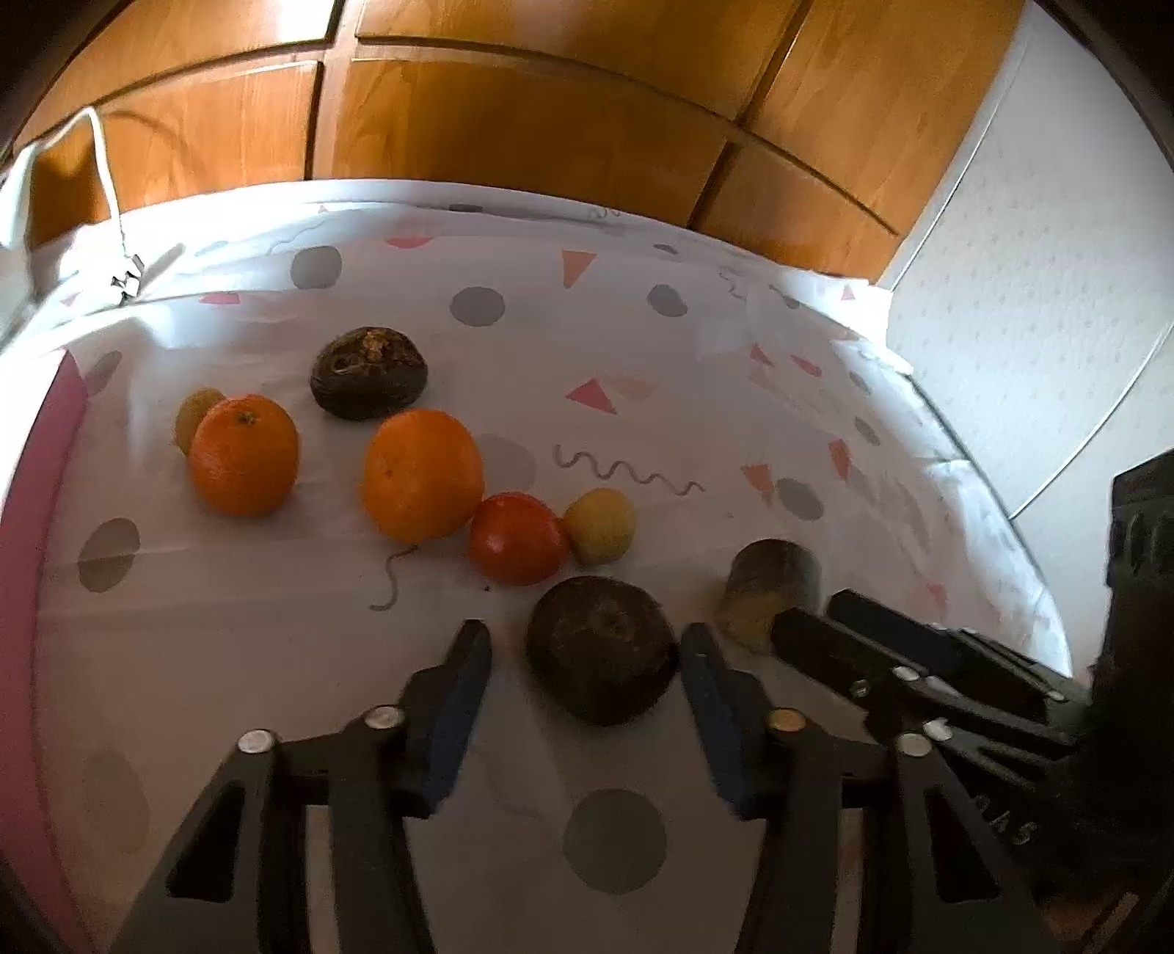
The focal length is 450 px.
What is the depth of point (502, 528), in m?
0.129
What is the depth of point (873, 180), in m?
0.383
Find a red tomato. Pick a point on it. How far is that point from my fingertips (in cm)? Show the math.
Where the fingertips would meet: pixel (582, 628), depth: about 13.1 cm
Red tomato: pixel (515, 534), depth: about 13.0 cm
Ahead = object depth - fingertip depth = 13.0 - 13.1 = -0.1 cm
Right of the fingertips: about -2.0 cm
Down from the fingertips: about -2.8 cm
Straight-line distance = sqrt(ahead^2 + right^2 + down^2) = sqrt((-0.1)^2 + (-2.0)^2 + (-2.8)^2) = 3.4 cm
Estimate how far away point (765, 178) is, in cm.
37.3
